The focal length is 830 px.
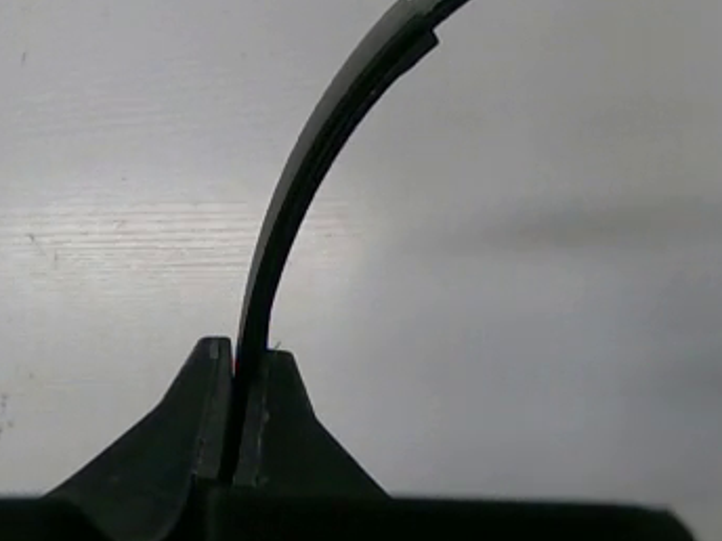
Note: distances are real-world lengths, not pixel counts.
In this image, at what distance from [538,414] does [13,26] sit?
0.342 metres

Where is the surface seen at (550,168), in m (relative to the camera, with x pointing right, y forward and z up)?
(0.094, 0.425, 0.051)

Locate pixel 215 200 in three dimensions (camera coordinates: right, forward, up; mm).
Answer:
(-76, 424, 37)

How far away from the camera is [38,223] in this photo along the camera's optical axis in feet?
1.391

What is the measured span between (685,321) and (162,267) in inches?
10.40

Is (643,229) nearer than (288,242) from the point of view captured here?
No

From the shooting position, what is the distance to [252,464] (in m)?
0.089

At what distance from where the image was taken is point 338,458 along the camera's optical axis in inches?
3.67

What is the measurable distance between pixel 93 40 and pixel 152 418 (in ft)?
1.218

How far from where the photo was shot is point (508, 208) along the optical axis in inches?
16.71

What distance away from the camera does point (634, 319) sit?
16.64 inches

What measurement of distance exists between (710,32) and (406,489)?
0.902 ft

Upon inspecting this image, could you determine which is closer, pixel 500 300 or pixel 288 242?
pixel 288 242

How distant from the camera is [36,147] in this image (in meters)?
0.425

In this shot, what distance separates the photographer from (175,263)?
0.424 metres

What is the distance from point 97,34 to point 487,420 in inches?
11.24

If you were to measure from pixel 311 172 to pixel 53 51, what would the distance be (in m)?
0.363

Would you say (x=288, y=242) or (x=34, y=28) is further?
(x=34, y=28)

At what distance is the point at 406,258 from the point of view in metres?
0.424

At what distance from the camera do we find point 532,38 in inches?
16.80

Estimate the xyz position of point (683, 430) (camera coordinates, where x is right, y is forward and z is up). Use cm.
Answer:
(15.8, 42.1, -7.9)
